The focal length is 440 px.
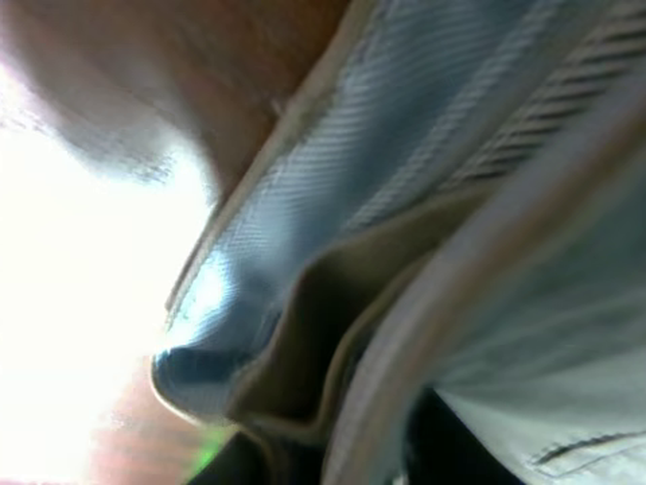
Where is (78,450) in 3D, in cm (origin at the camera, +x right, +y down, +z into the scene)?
(-6.2, 5.3, 11.5)

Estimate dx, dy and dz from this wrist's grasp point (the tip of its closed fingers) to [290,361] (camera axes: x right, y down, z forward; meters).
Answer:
(-0.011, -0.011, -0.012)

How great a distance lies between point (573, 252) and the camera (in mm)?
72

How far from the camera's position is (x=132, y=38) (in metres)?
0.043

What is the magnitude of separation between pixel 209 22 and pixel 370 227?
0.037 meters

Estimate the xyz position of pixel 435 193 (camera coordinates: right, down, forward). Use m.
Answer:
(0.017, -0.008, 0.066)

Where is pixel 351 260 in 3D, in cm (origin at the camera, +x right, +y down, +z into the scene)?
(0.5, 0.3, 7.2)

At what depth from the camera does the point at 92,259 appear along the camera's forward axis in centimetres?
6.3

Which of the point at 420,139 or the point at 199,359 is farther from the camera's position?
the point at 199,359

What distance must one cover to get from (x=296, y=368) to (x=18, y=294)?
0.047 m

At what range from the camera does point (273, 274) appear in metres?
0.073

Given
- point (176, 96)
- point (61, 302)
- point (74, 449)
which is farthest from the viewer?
point (74, 449)

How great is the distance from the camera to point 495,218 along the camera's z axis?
0.218ft

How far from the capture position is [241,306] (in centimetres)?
7.7

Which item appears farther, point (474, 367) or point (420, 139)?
point (474, 367)

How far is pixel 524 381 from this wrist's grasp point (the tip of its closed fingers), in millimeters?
41

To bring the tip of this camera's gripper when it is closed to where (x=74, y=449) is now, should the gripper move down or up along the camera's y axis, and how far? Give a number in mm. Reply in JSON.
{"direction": "down", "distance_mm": 19}

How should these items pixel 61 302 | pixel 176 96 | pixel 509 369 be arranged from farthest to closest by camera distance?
pixel 509 369 → pixel 61 302 → pixel 176 96

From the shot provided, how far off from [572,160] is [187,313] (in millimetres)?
65

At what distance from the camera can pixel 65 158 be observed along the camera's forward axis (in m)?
0.051

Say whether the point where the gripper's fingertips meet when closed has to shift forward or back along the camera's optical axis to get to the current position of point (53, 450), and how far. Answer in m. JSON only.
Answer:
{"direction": "forward", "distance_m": 0.020}

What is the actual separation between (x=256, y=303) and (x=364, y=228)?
0.023 meters

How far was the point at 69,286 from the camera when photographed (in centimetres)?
6.8

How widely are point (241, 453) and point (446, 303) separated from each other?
0.130ft

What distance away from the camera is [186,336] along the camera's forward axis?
0.261 ft

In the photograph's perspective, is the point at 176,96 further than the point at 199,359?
No
